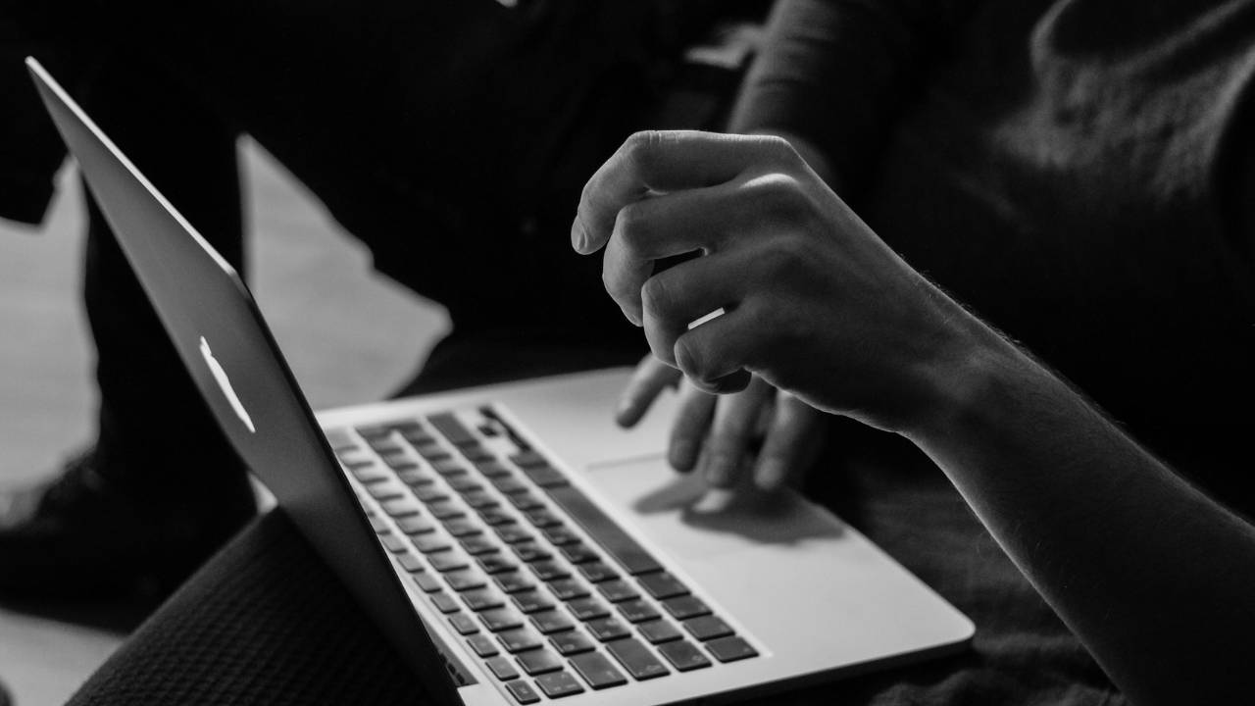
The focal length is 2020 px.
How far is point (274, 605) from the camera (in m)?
0.72
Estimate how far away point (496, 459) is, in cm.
81.7
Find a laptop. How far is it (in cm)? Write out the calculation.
Position in the image: (524, 512)
Endpoints: (34, 75), (960, 647)
Apparent size = √((960 − 34)² + (647 − 75)²) = 1088 px
Actual size ≈ 38.9 cm
Depth = focal length × actual size ÷ apparent size = 2020 × 38.9 ÷ 1088 = 72.2 cm
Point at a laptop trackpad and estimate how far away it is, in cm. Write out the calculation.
Position in the image: (708, 512)
Endpoints: (585, 477), (838, 536)
Apparent size = √((838 − 585)² + (536 − 477)²) = 260 px
Actual size ≈ 10.2 cm
Depth = focal length × actual size ÷ apparent size = 2020 × 10.2 ÷ 260 = 79.2 cm
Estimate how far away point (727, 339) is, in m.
0.61
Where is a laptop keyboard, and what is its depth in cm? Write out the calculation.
Position in the image: (527, 559)
Endpoints: (327, 431), (700, 669)
Apparent size = √((700 − 327)² + (669 − 431)²) = 442 px
Actual size ≈ 16.0 cm
Depth = focal length × actual size ÷ apparent size = 2020 × 16.0 ÷ 442 = 73.1 cm
